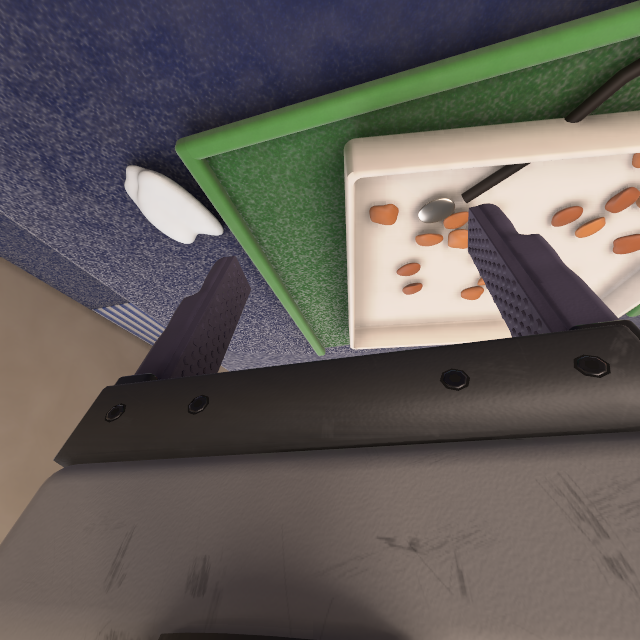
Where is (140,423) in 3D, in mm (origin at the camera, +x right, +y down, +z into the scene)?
(-37, 22, 69)

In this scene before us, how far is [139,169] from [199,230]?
97 mm

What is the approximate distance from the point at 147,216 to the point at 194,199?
0.234 feet

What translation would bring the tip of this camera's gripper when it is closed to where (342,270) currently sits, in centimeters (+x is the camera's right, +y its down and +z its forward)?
(2.2, -4.5, 35.6)

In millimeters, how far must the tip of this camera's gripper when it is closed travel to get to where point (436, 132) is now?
227

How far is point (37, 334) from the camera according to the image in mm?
1697

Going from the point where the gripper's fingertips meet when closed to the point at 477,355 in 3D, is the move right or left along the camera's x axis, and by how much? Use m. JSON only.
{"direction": "right", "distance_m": 0.016}

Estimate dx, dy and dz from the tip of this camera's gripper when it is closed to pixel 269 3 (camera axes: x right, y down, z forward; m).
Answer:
(-0.050, -0.208, 0.101)

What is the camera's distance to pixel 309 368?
6.9cm

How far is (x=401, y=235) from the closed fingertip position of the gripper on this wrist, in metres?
0.298

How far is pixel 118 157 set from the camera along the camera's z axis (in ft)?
1.171

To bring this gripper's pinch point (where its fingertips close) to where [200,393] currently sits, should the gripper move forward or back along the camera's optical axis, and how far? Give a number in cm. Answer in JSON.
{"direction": "back", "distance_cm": 7.8}

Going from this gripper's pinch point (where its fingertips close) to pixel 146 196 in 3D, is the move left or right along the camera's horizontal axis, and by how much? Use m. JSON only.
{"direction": "left", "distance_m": 0.208}

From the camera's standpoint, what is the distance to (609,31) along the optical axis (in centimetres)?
24.7

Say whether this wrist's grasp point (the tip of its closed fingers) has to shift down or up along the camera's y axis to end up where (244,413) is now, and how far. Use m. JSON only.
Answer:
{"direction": "down", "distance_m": 0.048}

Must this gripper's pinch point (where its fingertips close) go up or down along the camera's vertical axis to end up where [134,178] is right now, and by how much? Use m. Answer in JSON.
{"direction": "up", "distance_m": 0.125}

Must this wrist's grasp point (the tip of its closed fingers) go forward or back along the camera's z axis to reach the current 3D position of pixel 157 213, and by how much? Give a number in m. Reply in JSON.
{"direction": "forward", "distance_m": 0.249}

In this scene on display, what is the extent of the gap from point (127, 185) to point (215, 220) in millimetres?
100

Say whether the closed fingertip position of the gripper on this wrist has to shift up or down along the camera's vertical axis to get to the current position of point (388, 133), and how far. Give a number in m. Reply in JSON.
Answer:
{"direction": "up", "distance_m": 0.150}

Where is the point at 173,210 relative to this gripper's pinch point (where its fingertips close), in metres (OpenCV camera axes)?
(-0.186, -0.100, 0.246)
